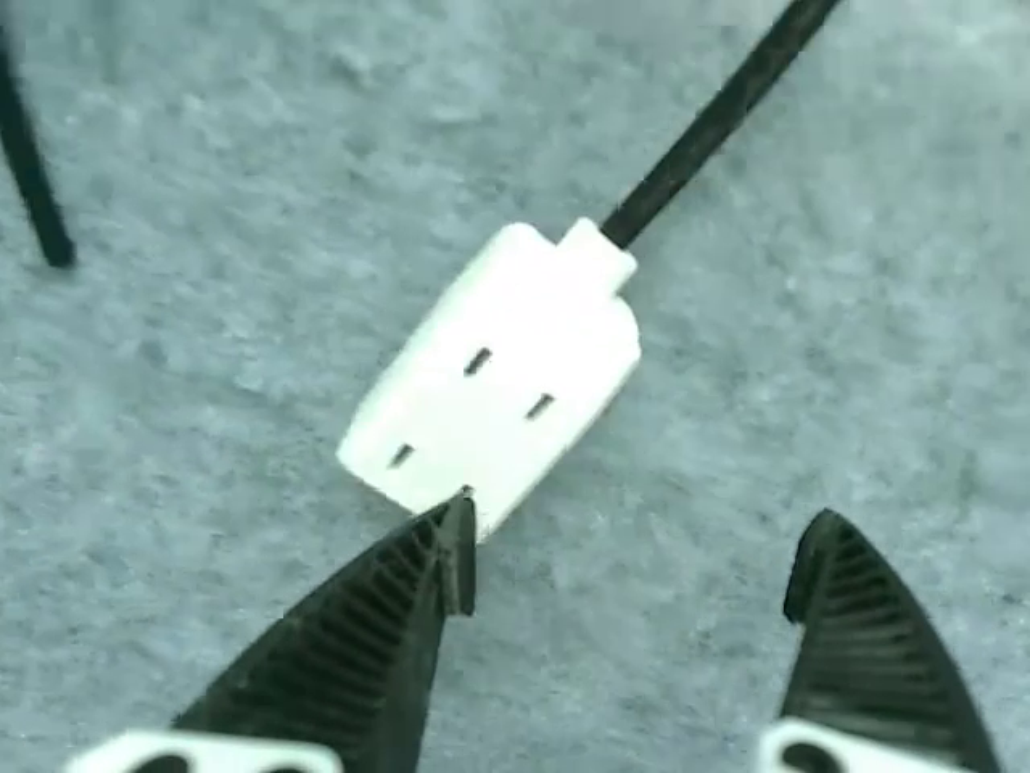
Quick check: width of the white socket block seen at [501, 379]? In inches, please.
roughly 1.3 inches
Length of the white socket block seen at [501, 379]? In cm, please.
roughly 5.6 centimetres
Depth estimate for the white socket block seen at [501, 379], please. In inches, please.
roughly 4.5 inches
